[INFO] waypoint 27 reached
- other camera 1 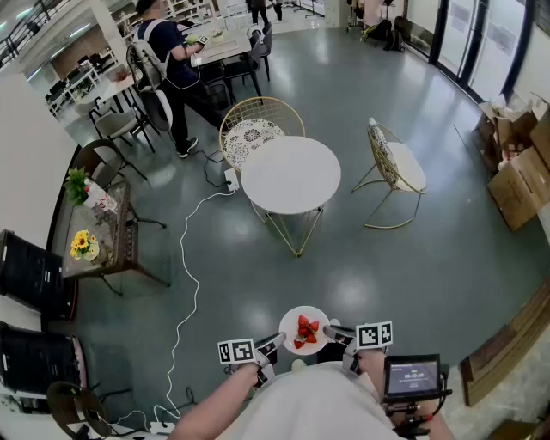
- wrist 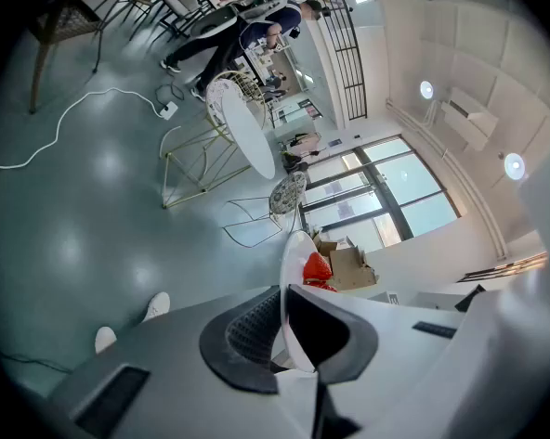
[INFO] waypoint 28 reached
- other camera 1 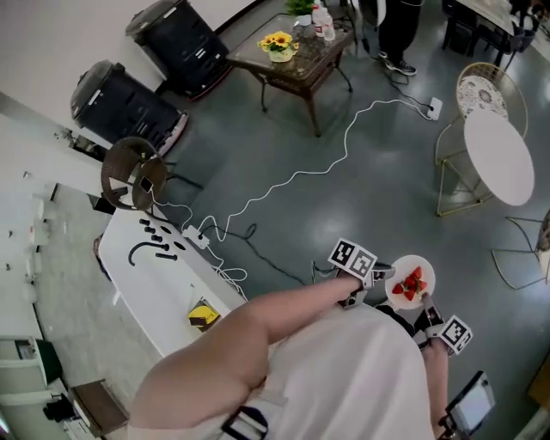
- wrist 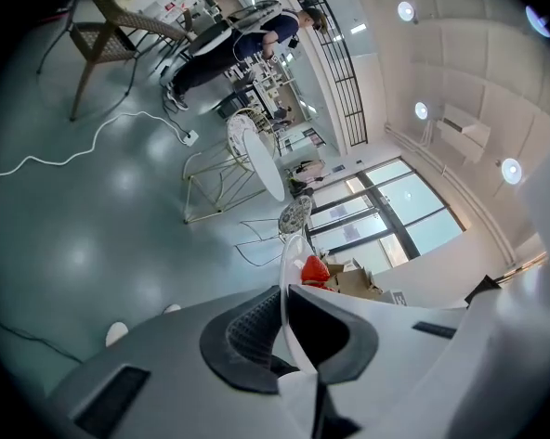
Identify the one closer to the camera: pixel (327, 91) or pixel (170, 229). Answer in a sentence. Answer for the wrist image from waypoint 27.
Pixel (170, 229) is closer to the camera.

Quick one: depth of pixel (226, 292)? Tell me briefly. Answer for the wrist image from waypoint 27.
Depth: 3.3 ft.

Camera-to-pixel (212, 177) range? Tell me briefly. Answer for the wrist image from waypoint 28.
4.4 ft, roughly.

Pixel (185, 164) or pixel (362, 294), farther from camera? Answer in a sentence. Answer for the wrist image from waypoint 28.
My answer is pixel (362, 294).

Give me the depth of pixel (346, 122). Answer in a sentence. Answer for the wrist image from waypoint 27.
That's 14.1 ft.

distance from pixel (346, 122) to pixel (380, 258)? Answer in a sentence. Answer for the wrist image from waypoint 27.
I get 16.1 ft.

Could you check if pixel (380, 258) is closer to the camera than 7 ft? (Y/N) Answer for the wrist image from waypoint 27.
N

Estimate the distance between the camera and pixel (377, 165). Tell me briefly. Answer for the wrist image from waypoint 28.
14.1 ft.

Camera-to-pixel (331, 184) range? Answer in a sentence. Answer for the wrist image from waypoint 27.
Its depth is about 13.7 ft.

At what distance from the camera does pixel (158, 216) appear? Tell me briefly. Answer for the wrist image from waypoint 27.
2.4 ft, roughly.

